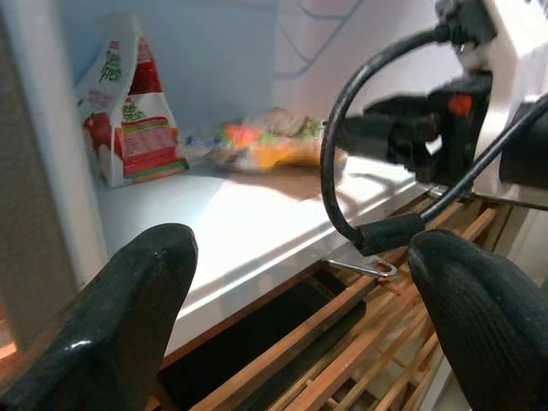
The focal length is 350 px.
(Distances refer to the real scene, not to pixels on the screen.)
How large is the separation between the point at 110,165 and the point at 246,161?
10.0 cm

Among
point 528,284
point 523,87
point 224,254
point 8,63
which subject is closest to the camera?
point 528,284

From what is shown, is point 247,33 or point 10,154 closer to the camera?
point 10,154

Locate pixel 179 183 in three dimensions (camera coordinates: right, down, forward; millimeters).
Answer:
(-78, -22, 275)

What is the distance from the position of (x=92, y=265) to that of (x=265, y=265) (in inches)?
4.09

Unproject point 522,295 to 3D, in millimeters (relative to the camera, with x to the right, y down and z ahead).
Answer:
(44, 15, 63)

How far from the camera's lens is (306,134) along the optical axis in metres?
0.301

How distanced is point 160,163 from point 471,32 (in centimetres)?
21.9

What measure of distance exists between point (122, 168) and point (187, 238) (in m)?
0.188

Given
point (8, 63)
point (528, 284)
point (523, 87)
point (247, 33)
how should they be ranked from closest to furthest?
point (528, 284), point (8, 63), point (523, 87), point (247, 33)

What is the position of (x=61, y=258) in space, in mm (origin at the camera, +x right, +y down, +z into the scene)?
(-78, 17, 124)

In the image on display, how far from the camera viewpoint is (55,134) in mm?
108

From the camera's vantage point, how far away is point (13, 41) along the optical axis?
0.305 feet

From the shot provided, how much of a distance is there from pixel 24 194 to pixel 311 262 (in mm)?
181

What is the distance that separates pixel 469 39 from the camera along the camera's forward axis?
14.9 centimetres

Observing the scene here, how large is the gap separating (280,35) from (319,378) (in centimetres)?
36.7

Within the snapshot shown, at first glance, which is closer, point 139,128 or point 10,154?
point 10,154

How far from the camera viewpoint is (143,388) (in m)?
0.072

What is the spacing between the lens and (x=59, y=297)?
12.9cm

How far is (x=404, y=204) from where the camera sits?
1.124 ft

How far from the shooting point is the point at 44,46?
0.317 ft

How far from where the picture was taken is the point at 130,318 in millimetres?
62

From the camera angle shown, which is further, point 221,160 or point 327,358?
point 221,160
